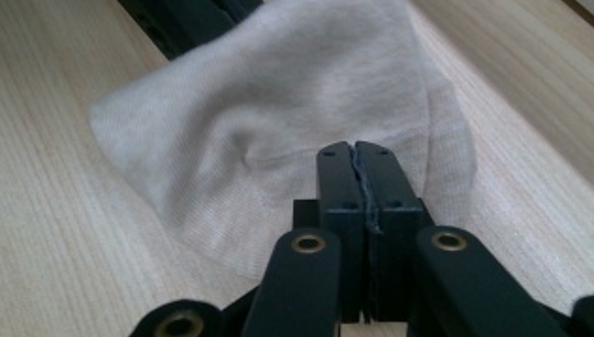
### Check: the spot at pixel 591,110 nearer than 0.2 metres to camera?
yes

### Which of the spot at pixel 158,17 and the spot at pixel 106,160 is at the greater distance from the camera? Use a full sentence.
Of the spot at pixel 158,17 and the spot at pixel 106,160, the camera is farther from the spot at pixel 106,160.

### What depth would a depth sensor at the camera report for the spot at pixel 32,258 (m)? Use a full sentence.
Along the camera's viewing axis, the spot at pixel 32,258 is 0.127 metres out.

### Kindly provide the distance between the spot at pixel 117,32 and the spot at pixel 59,53. (Unit: m) Use a full sentence.
The Euclidean distance from the spot at pixel 117,32 to the spot at pixel 59,53 measures 0.022 metres.

### Which sits further from the lens, the spot at pixel 393,232 or the spot at pixel 117,32? Use a full sentence.
Of the spot at pixel 117,32 and the spot at pixel 393,232, the one with the larger depth is the spot at pixel 117,32.

### Say the depth of the spot at pixel 59,53. (Unit: m) Use a full sentence.
In this image, the depth of the spot at pixel 59,53 is roughly 0.151 metres.

